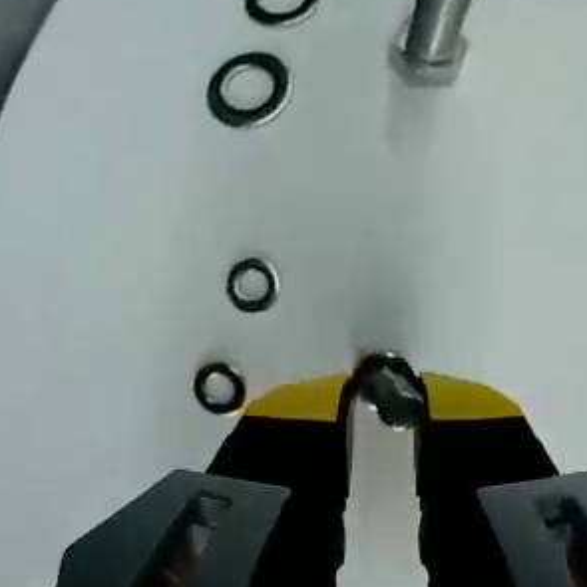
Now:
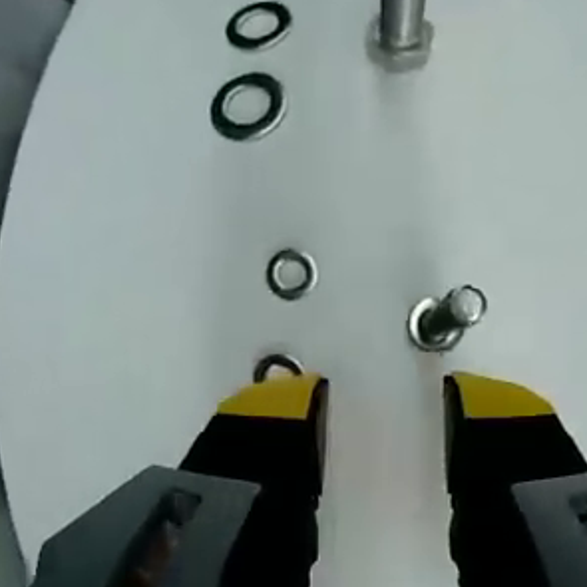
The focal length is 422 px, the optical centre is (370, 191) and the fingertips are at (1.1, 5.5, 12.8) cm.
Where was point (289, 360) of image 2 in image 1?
[231, 371]
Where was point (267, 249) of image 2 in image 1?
[233, 254]
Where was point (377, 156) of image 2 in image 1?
[372, 175]
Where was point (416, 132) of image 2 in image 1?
[422, 155]
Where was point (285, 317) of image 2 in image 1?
[237, 328]
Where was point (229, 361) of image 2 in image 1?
[173, 365]
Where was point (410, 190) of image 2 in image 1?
[399, 218]
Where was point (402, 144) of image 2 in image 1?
[404, 165]
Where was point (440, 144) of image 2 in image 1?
[444, 175]
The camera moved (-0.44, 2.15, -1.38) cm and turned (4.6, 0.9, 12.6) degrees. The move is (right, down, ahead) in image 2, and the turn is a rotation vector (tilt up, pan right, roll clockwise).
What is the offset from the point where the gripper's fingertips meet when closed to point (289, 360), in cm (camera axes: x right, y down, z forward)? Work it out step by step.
In image 1: (231, 371)
Lens distortion: too large to triangulate
Estimated depth ≈ 14.0 cm
Right of the camera ≈ -2.9 cm
Down from the camera ≈ 6.0 cm
Offset = (right, down, depth) − fingertips = (-2.9, 6.0, 14.0) − (1.1, 5.5, 12.8) = (-4.0, 0.5, 1.2) cm
If I closed now, would that point be between the fingertips? maybe
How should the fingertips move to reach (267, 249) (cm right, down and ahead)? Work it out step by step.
In image 1: (233, 254)
Lens distortion: small
With the camera's turn undone = (233, 254) rotated by (-4.6, -0.9, -12.6) degrees = (244, 319)
Shift in y = 319 − 249 = 70 px
Pixels from centre = 319 − 191 = 128 px
Depth = (focal length × move down − pixels from centre × move ahead) / shift = (422 × 2.15 − 128 × (-1.38)) / 70 = (907.3 − (-176.64)) / 70 = 1083.94 / 70 = 15.5 cm
Right of the camera ≈ -3.9 cm
Down from the camera ≈ 2.2 cm
Offset = (right, down, depth) − fingertips = (-3.9, 2.2, 15.5) − (1.1, 5.5, 12.8) = (-5.0, -3.3, 2.7) cm
If I closed now, would that point be between the fingertips? no
